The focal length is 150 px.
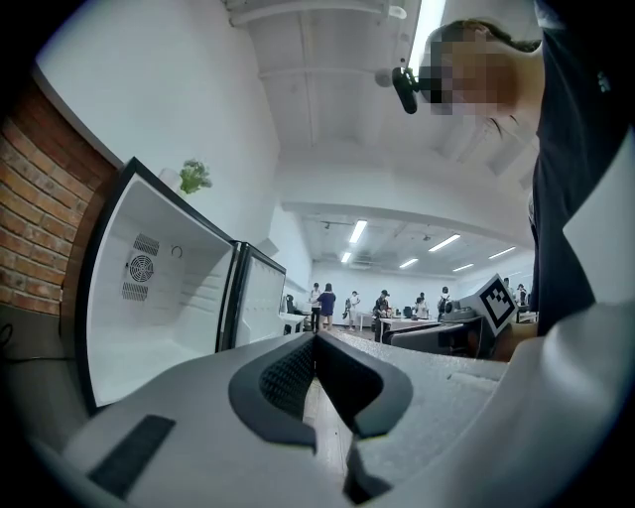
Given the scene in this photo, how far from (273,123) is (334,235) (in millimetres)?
3209

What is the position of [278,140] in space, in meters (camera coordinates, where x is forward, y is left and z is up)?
(1.847, 0.552, 1.670)

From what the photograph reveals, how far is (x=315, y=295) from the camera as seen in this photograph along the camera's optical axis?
4.935m

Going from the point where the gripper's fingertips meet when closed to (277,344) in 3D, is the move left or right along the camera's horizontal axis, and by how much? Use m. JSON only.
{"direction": "left", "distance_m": 0.031}

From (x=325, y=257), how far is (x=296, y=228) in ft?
7.375

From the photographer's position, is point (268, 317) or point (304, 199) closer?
point (268, 317)

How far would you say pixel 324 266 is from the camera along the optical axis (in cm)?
529.3

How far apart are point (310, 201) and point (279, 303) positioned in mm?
1315

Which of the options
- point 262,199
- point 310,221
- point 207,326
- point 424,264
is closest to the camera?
point 207,326

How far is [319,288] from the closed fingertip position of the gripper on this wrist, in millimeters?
5135

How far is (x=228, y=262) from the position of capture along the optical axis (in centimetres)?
48.2

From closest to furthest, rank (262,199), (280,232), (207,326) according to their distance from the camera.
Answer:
(207,326)
(262,199)
(280,232)

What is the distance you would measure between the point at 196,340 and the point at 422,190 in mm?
2569

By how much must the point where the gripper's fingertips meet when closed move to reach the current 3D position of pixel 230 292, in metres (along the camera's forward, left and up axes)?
(0.351, 0.298, -0.076)

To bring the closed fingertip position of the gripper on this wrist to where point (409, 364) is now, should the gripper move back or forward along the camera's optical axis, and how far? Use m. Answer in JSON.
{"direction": "back", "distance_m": 0.059}

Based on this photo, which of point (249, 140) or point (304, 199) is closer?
point (249, 140)

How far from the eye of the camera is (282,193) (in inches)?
70.59

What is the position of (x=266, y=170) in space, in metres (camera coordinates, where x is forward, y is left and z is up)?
(1.655, 0.612, 1.039)

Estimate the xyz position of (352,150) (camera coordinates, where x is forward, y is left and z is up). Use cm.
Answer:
(192.9, -54.5, 154.7)

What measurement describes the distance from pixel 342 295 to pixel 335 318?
85.0 cm

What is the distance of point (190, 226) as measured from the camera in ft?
1.092

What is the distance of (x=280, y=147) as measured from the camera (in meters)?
1.961

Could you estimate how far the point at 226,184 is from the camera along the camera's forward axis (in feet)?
3.285

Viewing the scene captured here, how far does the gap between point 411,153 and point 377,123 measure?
76.3cm

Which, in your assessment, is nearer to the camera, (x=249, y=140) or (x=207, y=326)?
(x=207, y=326)

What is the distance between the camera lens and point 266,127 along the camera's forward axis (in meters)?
1.438

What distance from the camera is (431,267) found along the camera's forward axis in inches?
181.18
